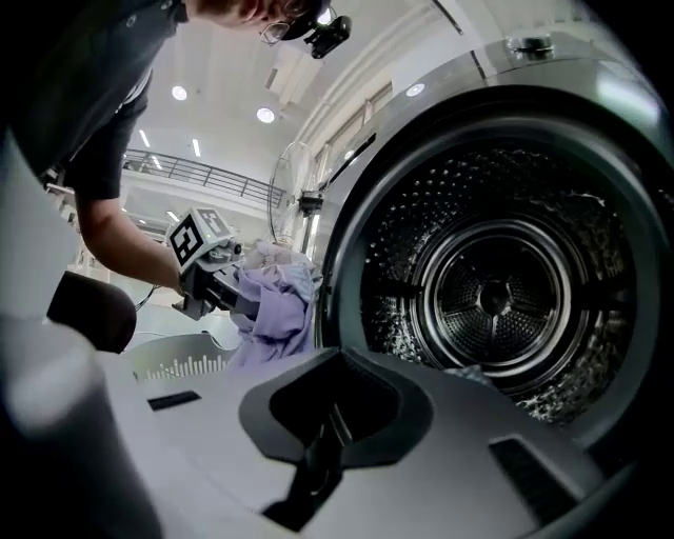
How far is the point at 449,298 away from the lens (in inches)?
20.08

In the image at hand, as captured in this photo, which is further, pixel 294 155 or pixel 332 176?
pixel 294 155

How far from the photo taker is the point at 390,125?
0.189 m

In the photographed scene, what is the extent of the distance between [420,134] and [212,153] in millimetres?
5732

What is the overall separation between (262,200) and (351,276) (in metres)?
5.010

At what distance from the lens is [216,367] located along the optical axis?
13.23 inches

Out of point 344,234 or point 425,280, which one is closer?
point 344,234

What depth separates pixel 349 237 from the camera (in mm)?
276

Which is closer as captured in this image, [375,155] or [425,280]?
[375,155]

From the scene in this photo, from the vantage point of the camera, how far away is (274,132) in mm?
3520

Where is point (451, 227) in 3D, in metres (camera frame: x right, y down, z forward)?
(0.385, -0.146, 0.476)

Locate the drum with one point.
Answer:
(495, 295)

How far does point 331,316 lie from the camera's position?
28.1cm

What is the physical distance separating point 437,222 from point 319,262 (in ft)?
1.374

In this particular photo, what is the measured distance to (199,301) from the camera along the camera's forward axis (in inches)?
7.30

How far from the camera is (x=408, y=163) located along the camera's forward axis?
18.2 centimetres

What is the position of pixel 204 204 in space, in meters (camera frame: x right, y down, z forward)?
(-3.662, -1.778, 3.379)

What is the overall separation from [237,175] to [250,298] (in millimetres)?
5290
